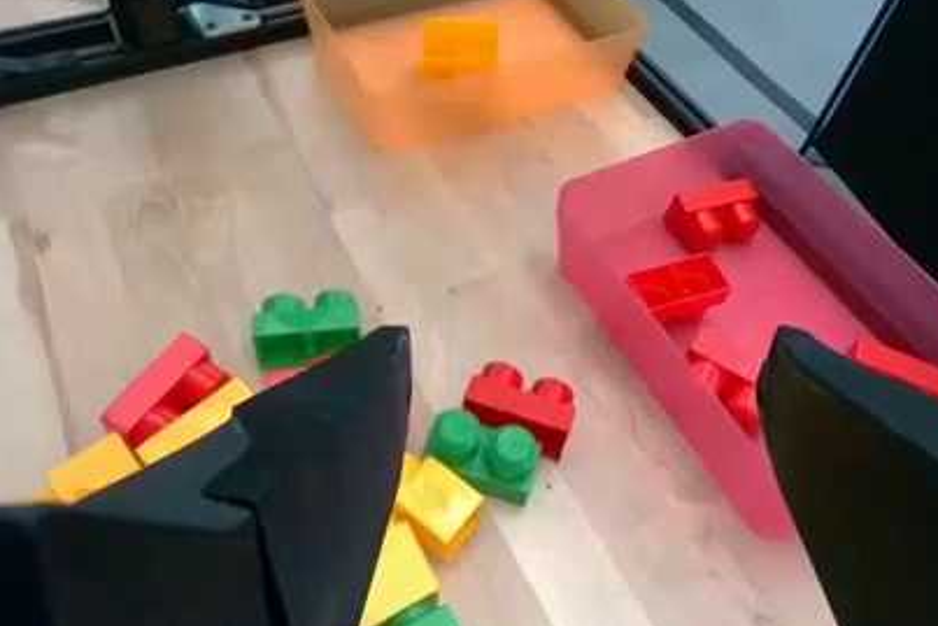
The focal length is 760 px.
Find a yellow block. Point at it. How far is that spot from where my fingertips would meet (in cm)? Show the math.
Where the fingertips would meet: pixel (593, 352), depth ≈ 10.9 cm
Yellow block: pixel (441, 499), depth ≈ 39.1 cm
Forward = object depth - fingertip depth = 39.1 - 10.9 = 28.2 cm
Right of the fingertips ≈ -5.2 cm
Down from the fingertips ≈ 12.5 cm
Total distance = sqrt(forward^2 + right^2 + down^2) = sqrt(28.2^2 + (-5.2)^2 + 12.5^2) = 31.3 cm
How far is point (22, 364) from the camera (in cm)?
44.9
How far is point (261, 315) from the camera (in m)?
0.451
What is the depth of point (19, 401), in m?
0.434
